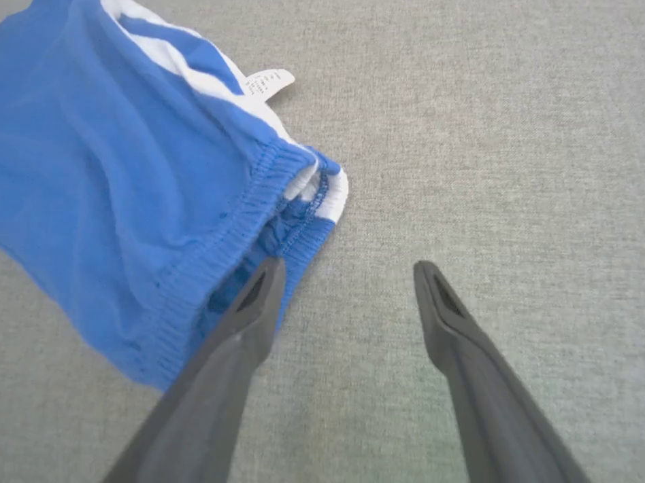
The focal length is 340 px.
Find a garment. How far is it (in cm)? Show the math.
Position in the image: (94, 144)
Edges: (31, 276), (234, 65)
Size in the image = √((234 - 31)² + (276 - 65)²) = 293 px
Real size ≈ 13.9 cm
Depth = focal length · real size / size in the image = 340 · 13.9 / 293 = 16.1 cm
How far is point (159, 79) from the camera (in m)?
0.159
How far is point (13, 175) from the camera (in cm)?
16.6
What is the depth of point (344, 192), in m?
0.151
